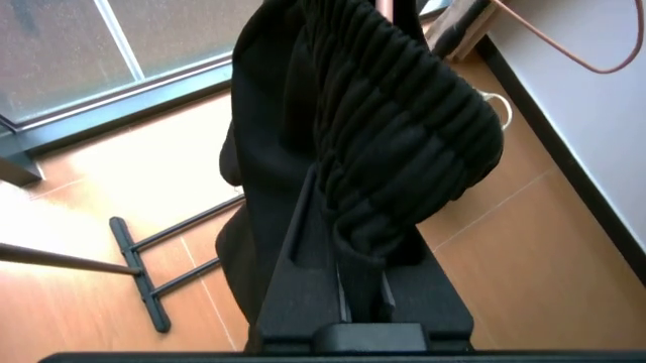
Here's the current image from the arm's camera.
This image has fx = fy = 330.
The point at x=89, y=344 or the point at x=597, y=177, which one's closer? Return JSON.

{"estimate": "point at x=89, y=344"}

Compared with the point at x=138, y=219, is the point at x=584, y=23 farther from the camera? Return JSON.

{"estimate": true}

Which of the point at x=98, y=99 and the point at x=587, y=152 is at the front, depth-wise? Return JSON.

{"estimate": "point at x=98, y=99"}

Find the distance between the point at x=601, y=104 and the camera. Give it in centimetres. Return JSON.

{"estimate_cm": 127.6}

